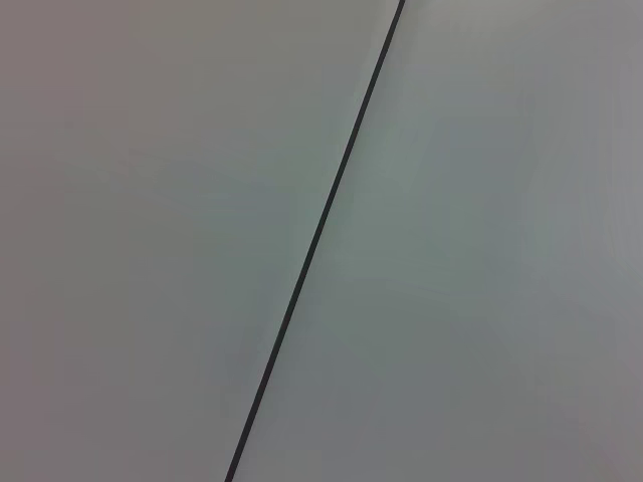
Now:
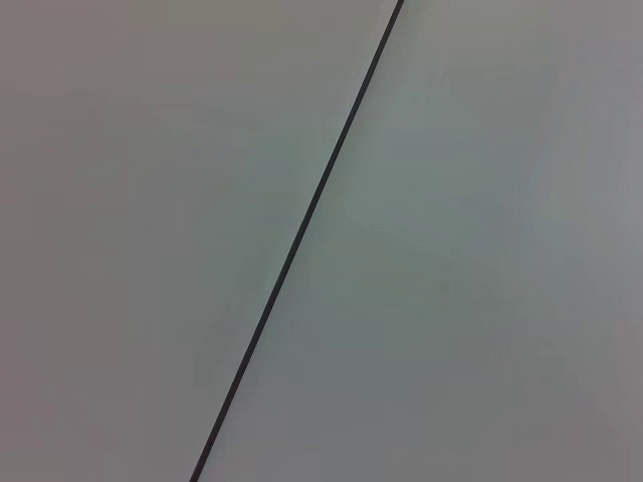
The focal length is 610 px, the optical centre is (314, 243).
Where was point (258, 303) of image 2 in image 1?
[259, 367]
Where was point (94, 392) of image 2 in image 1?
[100, 469]
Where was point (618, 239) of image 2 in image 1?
[610, 281]
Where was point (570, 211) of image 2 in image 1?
[560, 256]
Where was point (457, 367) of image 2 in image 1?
[461, 419]
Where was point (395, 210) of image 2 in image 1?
[388, 265]
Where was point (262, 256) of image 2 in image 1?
[261, 320]
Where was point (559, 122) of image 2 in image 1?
[542, 170]
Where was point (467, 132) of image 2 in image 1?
[454, 185]
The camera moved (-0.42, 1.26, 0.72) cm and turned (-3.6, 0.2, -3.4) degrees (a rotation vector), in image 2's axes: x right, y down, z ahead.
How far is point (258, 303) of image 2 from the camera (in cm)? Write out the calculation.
Match in image 1: (259, 367)
Lens distortion: small
With the camera's turn undone = (259, 367) rotated by (3.6, -0.2, 3.4) degrees = (251, 324)
Parallax in y = 324 − 303 = 21 px
Pixels from centre = 324 − 243 = 81 px
Depth = (focal length × move down − pixels from centre × move ahead) ÷ parallax = (610 × 1.26 − 81 × 0.72) ÷ 21 = (768.6 − 58.32) ÷ 21 = 710.28 ÷ 21 = 33.8 cm
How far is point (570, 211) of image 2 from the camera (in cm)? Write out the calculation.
Match in image 1: (560, 256)
Lens distortion: small
With the camera's turn undone = (560, 256) rotated by (3.6, -0.2, 3.4) degrees = (557, 232)
Parallax in y = 232 − 211 = 21 px
Pixels from centre = 232 − 243 = -11 px
Depth = (focal length × move down − pixels from centre × move ahead) ÷ parallax = (610 × 1.26 − (-11) × 0.72) ÷ 21 = (768.6 − (-7.92)) ÷ 21 = 776.52 ÷ 21 = 37.0 cm
